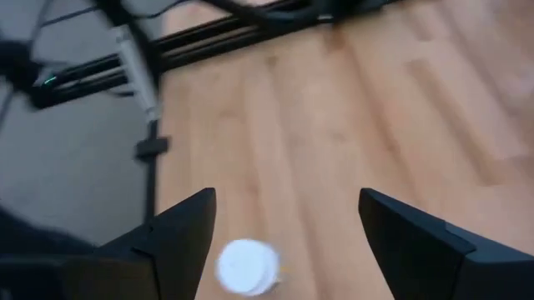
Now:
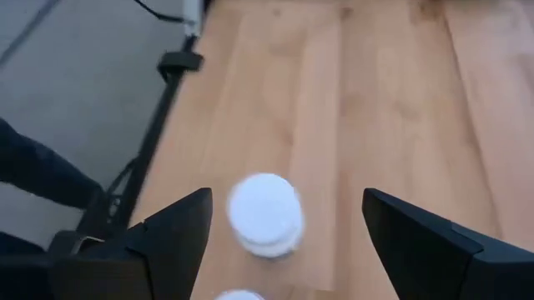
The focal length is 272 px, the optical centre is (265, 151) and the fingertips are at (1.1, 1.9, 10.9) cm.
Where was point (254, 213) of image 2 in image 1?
[239, 273]
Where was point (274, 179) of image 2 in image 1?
[247, 244]
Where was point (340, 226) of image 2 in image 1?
[311, 250]
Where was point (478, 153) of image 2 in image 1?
[398, 156]
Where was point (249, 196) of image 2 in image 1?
[233, 259]
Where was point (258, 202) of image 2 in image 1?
[239, 264]
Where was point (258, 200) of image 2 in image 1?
[239, 263]
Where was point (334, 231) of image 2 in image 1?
[307, 256]
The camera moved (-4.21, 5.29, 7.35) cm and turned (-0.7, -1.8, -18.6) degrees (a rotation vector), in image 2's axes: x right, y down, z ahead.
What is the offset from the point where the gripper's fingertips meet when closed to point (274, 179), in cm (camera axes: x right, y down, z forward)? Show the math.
Same point in image 1: (247, 244)
Lens distortion: small
Corrected for the turn = (247, 244) rotated by (0.7, 1.8, 18.6) degrees = (228, 231)
Parallax in y = 231 − 179 = 52 px
Pixels from centre = 231 − 151 = 80 px
Depth = (focal length × move down − pixels from centre × move ahead) ÷ parallax = (272 × 5.29 − 80 × 7.35) ÷ 52 = (1438.88 − 588) ÷ 52 = 850.88 ÷ 52 = 16.4 cm
Right of the camera = (x − centre x) × depth ÷ focal length = (274 − 265) × 16.4 ÷ 272 = 0.5 cm
Down from the camera = (y − centre y) × depth ÷ focal length = (179 − 151) × 16.4 ÷ 272 = 1.7 cm
Offset = (right, down, depth) − fingertips = (0.5, 1.7, 16.4) − (1.1, 1.9, 10.9) = (-0.6, -0.2, 5.5) cm
Between the fingers? no
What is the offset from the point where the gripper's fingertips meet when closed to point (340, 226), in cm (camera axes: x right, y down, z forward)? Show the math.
Same point in image 1: (311, 250)
Lens distortion: small
Corrected for the turn = (311, 250) rotated by (0.7, 1.8, 18.6) degrees = (286, 258)
Parallax in x = 286 − 340 = -54 px
Pixels from centre = 286 − 265 = 21 px
Depth = (focal length × move right − pixels from centre × move ahead) ÷ parallax = (272 × (-4.21) − 21 × 7.35) ÷ (-54) = (-1145.12 − 154.35) ÷ (-54) = -1299.47 ÷ (-54) = 24.1 cm
Right of the camera = (x − centre x) × depth ÷ focal length = (340 − 265) × 24.1 ÷ 272 = 6.6 cm
Down from the camera = (y − centre y) × depth ÷ focal length = (226 − 151) × 24.1 ÷ 272 = 6.6 cm
Offset = (right, down, depth) − fingertips = (6.6, 6.6, 24.1) − (1.1, 1.9, 10.9) = (5.5, 4.7, 13.2) cm
Between the fingers? no
